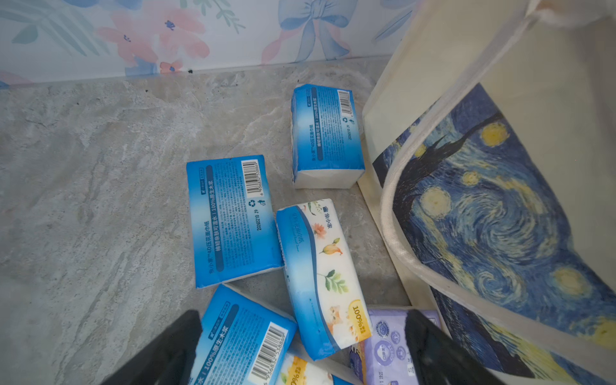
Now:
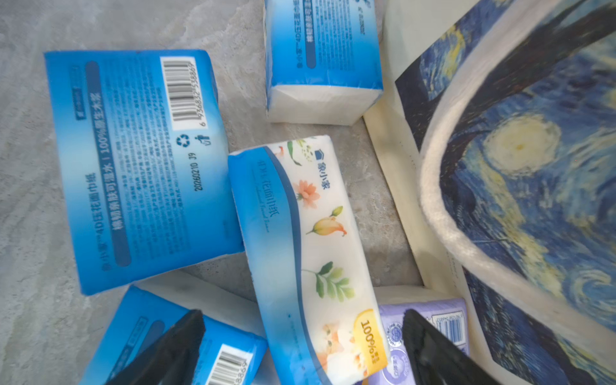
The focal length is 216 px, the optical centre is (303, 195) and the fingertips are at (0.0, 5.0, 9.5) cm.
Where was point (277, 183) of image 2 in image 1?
[302, 224]
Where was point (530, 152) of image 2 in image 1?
[441, 206]
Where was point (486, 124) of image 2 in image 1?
[419, 190]
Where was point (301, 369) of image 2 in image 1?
[317, 331]
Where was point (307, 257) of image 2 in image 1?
[320, 267]
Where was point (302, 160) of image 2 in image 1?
[316, 212]
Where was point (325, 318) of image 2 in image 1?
[331, 302]
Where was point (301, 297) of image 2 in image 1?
[317, 289]
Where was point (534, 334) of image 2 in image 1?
[471, 322]
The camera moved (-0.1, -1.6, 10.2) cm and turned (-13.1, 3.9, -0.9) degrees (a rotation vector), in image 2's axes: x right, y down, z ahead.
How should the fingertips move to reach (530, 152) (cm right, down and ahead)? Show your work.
Same point in image 1: (441, 206)
Lens distortion: small
Without the rotation = (441, 206) rotated by (13.1, -3.9, 0.9) degrees = (423, 159)
Shift in x = 423 - 530 = -107 px
Pixels from centre = 423 - 303 = 120 px
Depth = (focal length * move right - pixels from centre * move ahead) / shift = (216 * (-0.1) - 120 * 10.2) / (-107) = (-21.6 - 1224) / (-107) = -1245.6 / (-107) = 11.6 cm
Right of the camera: about 12.3 cm
Down from the camera: about -2.2 cm
From the fingertips = (right, down, depth) - fingertips = (12.3, -2.2, 11.6) - (0.0, 5.0, 9.5) = (12.3, -7.2, 2.1) cm
Between the fingers? no
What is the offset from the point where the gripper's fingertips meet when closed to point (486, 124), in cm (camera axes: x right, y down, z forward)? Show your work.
Same point in image 1: (419, 190)
Lens distortion: small
Without the rotation = (419, 190) rotated by (13.1, -3.9, 0.9) degrees = (404, 142)
Shift in x = 404 - 486 = -82 px
Pixels from centre = 404 - 303 = 101 px
Depth = (focal length * move right - pixels from centre * move ahead) / shift = (216 * (-0.1) - 101 * 10.2) / (-82) = (-21.6 - 1030.2) / (-82) = -1051.8 / (-82) = 12.8 cm
Right of the camera: about 10.9 cm
Down from the camera: about -4.0 cm
From the fingertips = (right, down, depth) - fingertips = (10.9, -4.0, 12.8) - (0.0, 5.0, 9.5) = (10.9, -9.0, 3.3) cm
Between the fingers? no
